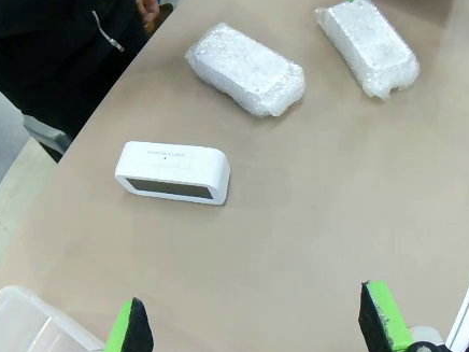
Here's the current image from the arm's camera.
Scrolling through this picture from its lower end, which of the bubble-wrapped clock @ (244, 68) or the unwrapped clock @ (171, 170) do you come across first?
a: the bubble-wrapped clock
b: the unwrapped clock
b
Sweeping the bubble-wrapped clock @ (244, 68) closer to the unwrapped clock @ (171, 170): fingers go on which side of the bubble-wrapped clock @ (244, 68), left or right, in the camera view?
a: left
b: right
b
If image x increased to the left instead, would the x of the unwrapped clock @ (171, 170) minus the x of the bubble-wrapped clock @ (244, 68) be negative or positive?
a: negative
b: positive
b
